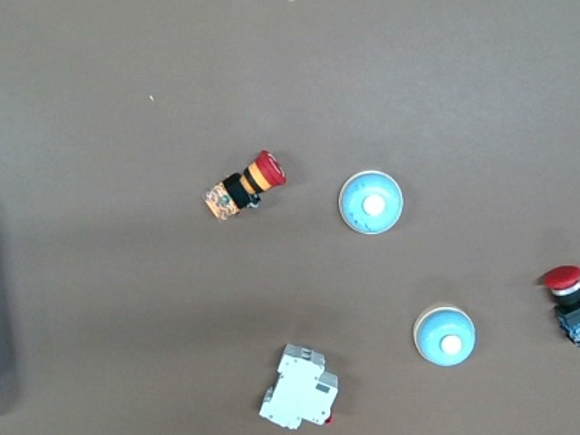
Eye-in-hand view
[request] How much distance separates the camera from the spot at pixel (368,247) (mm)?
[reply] About 567 millimetres
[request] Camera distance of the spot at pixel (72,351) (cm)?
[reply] About 61.0 centimetres
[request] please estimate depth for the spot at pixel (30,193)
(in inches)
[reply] About 23.4 inches
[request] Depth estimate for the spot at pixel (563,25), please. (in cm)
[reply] About 52.6 centimetres
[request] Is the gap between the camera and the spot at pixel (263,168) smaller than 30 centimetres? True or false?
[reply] False
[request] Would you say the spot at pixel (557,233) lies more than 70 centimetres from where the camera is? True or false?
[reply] False
